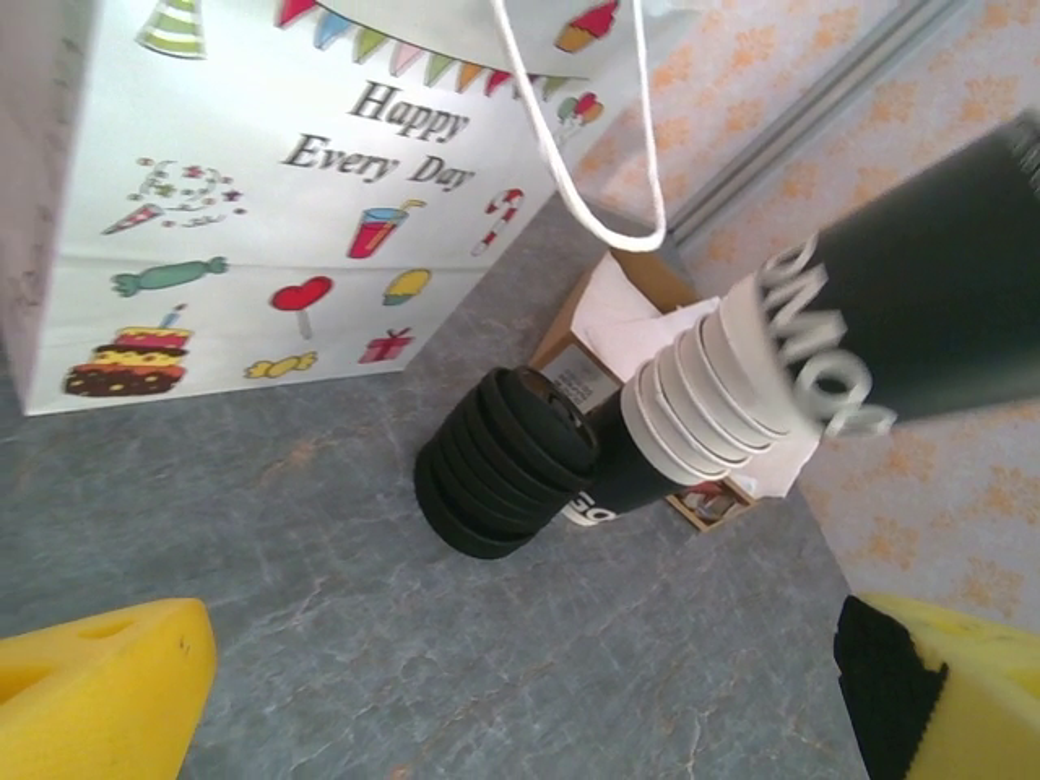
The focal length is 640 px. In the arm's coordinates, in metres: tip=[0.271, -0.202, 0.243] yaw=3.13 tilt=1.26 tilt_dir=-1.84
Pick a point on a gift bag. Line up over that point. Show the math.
Gift bag: pixel (246, 213)
Going straight down, the gripper lands: below the image
Error right in the image ≈ -0.057 m
Error up in the image ≈ 0.169 m
Image right, in the arm's axes = (cos(yaw), sin(yaw)) = (cos(3.13), sin(3.13)) = (-1.000, 0.012)
Image up, in the arm's axes = (-sin(yaw), cos(yaw)) = (-0.012, -1.000)
Move = error right × image right + error up × image up = -0.057 × (-1.000, 0.012) + 0.169 × (-0.012, -1.000) = (0.055, -0.170) m
New position = tip + move = (0.271, -0.202) + (0.055, -0.170) = (0.326, -0.372) m
Length of the move = √(0.055² + (-0.170)²) = 0.179 m
Lined up already (within 0.02 m)? 0.179 ≥ 0.02, so no
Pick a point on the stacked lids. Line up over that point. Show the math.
Stacked lids: pixel (496, 463)
Going straight down, the gripper lands: below the image
Error right in the image ≈ 0.106 m
Error up in the image ≈ 0.163 m
Image right, in the arm's axes = (cos(yaw), sin(yaw)) = (cos(3.13), sin(3.13)) = (-1.000, 0.012)
Image up, in the arm's axes = (-sin(yaw), cos(yaw)) = (-0.012, -1.000)
Move = error right × image right + error up × image up = 0.106 × (-1.000, 0.012) + 0.163 × (-0.012, -1.000) = (-0.108, -0.162) m
New position = tip + move = (0.271, -0.202) + (-0.108, -0.162) = (0.163, -0.364) m
Length of the move = √((-0.108)² + (-0.162)²) = 0.195 m
Lined up already (within 0.02 m)? 0.195 ≥ 0.02, so no
